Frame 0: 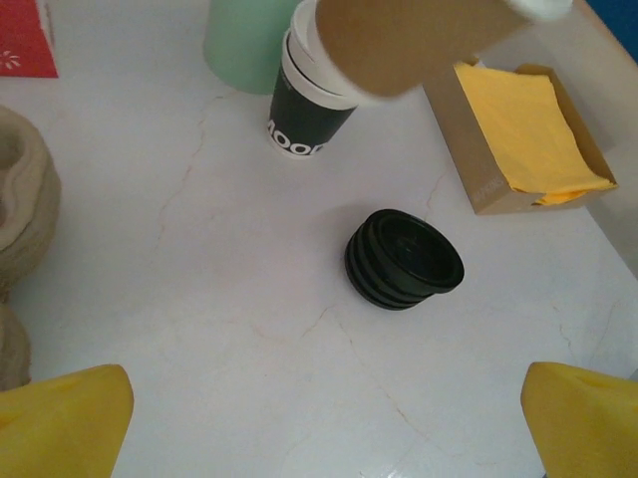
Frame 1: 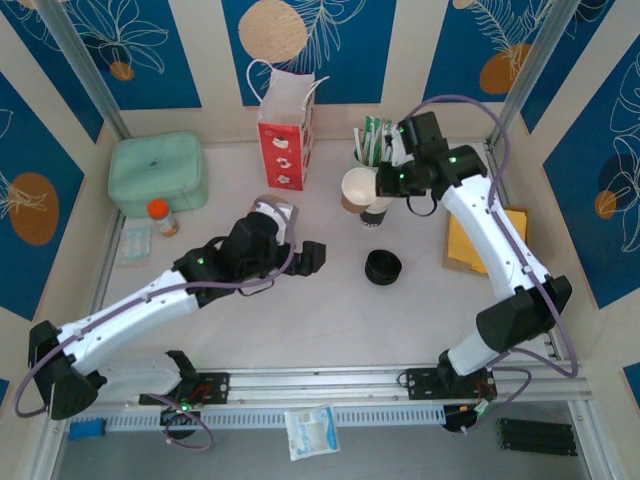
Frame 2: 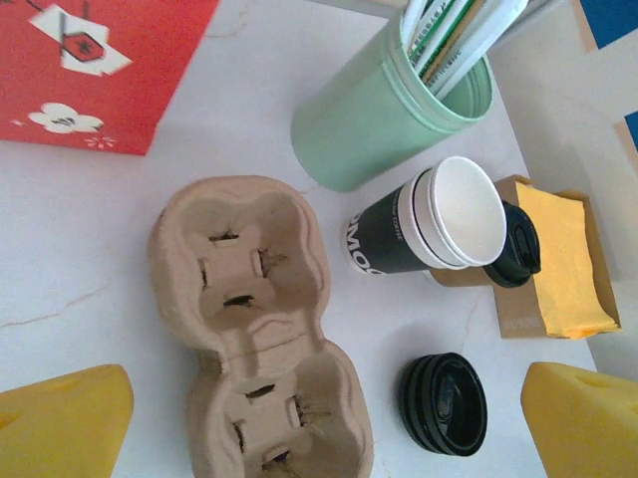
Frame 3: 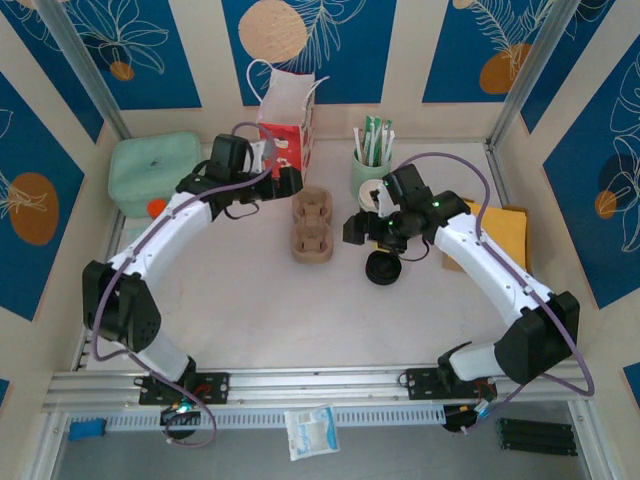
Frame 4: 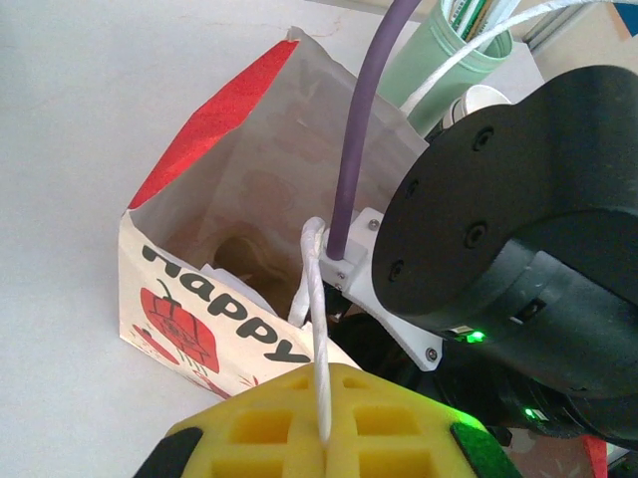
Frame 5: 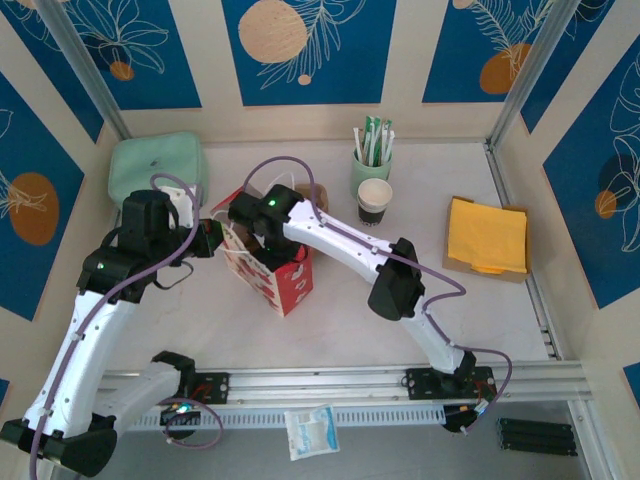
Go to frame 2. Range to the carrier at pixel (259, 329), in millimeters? 237
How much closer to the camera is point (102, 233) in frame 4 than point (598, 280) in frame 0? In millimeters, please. 156
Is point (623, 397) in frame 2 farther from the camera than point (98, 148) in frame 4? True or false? false
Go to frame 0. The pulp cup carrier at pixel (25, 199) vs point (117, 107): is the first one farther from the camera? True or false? false
